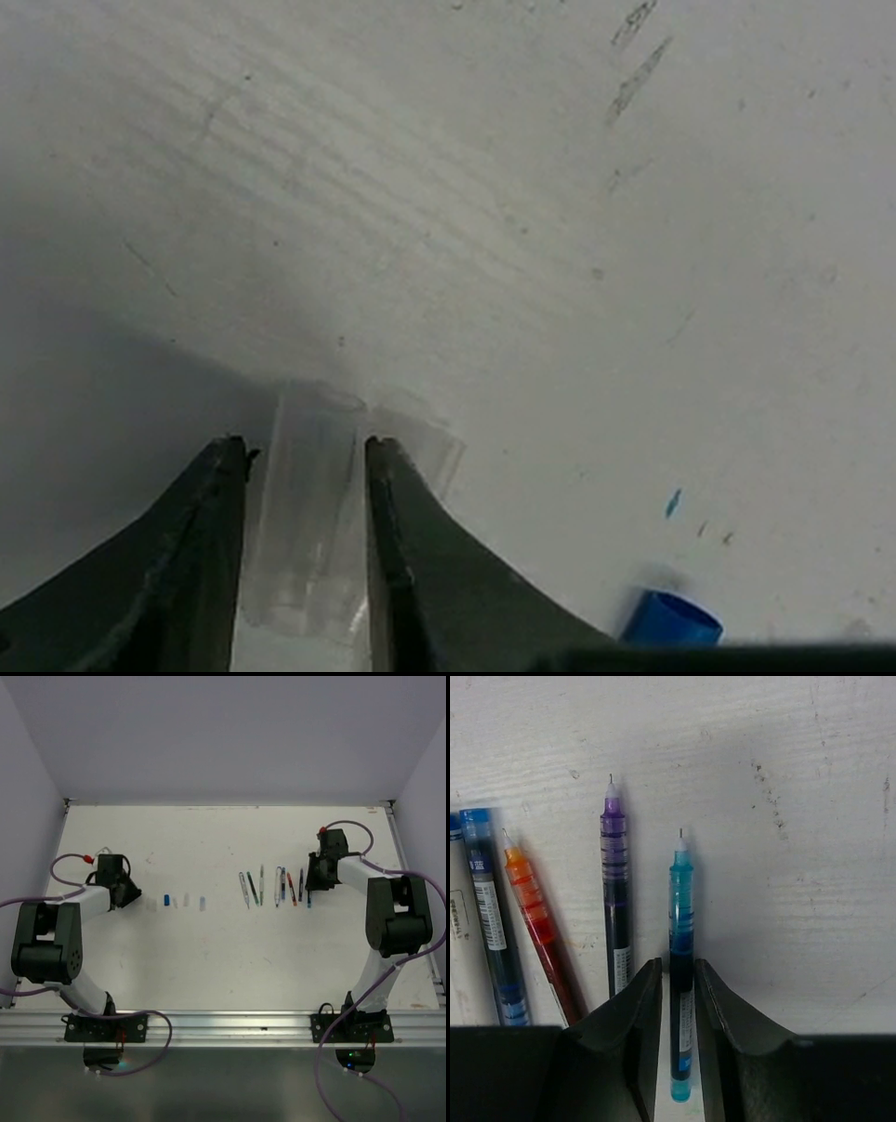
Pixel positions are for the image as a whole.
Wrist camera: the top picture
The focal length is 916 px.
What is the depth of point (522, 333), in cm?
16.4
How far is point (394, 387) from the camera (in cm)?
15.7
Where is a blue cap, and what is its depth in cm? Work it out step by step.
Location: (671, 615)
Edge pixels: (630, 616), (715, 616)
Apparent size = 715 - 630 = 85 px
Actual size ~ 1.7 cm
Distance = focal length * actual size / apparent size = 916 * 1.7 / 85 = 18.3 cm
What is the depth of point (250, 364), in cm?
14.8
